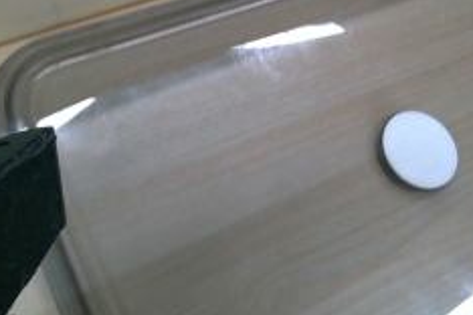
[request] What would the coordinates of the small white disc be in the camera's reference frame (x right, y down, z forward), in centimetres?
[reply] [7.6, 0.2, 18.8]
[request] What are the coordinates, in centimetres, of the lid in a camera-centered frame with axes x right, y down, z forward?
[reply] [0.5, 4.6, 16.2]
